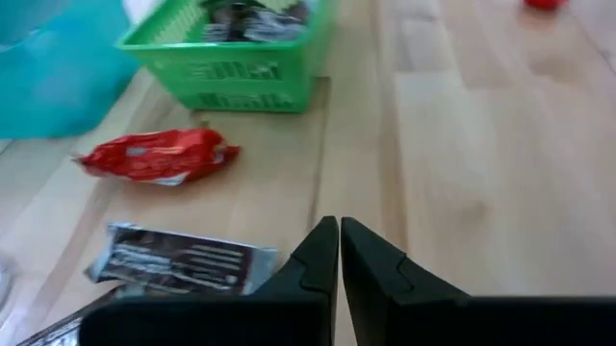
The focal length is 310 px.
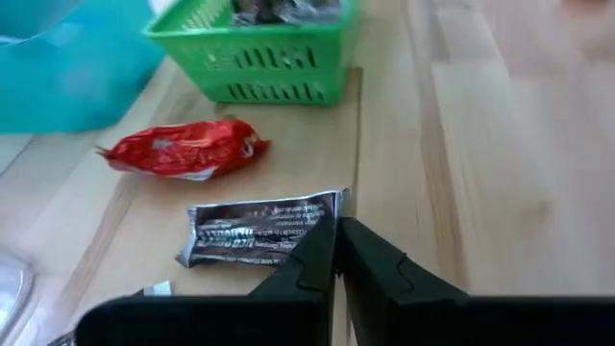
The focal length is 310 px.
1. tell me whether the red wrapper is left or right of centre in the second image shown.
Left
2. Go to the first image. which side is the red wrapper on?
Left
